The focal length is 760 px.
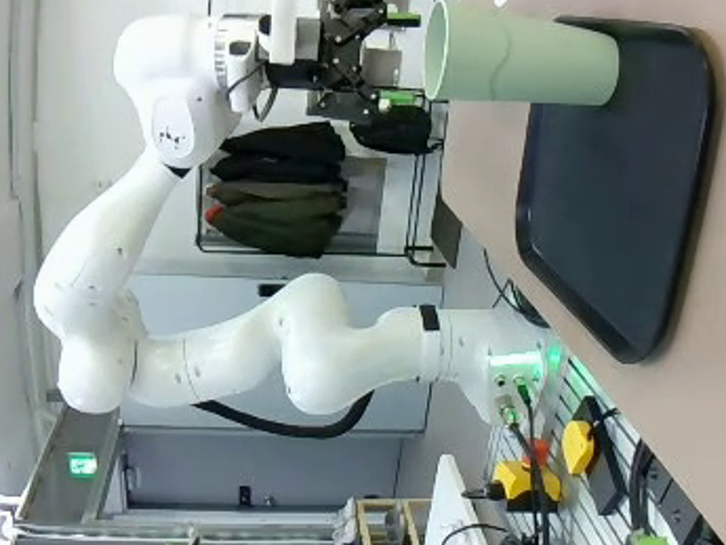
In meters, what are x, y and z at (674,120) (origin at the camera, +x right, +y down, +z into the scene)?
(0.230, -0.116, 0.525)

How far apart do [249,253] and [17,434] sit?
1789mm

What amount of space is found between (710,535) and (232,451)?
4686 mm

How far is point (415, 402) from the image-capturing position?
494.9cm

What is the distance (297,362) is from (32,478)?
3.887 metres

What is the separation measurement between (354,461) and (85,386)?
14.270ft

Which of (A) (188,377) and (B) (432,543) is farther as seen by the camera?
(B) (432,543)

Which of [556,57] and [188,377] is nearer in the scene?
[556,57]

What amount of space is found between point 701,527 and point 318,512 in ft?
14.923

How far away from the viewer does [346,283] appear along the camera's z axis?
14.397ft

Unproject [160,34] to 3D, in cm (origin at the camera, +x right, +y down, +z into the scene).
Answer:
(-22.3, -26.5, 79.2)

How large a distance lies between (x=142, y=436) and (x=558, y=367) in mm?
4363

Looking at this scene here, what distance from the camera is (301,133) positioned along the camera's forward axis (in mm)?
4157

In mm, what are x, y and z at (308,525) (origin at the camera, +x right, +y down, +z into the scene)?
(-312, 1397, 4039)

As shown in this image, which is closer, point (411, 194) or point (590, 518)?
point (590, 518)

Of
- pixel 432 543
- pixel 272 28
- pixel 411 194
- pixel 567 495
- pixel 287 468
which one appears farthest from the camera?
pixel 287 468

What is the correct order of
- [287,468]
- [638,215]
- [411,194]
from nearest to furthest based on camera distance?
[638,215], [411,194], [287,468]

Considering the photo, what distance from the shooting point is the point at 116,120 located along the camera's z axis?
162.68 inches

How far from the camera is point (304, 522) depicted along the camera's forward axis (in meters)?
4.046

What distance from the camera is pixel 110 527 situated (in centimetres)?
361.8

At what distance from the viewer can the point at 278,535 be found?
3.881m

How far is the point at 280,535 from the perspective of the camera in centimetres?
388.1

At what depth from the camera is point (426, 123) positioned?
13.816ft
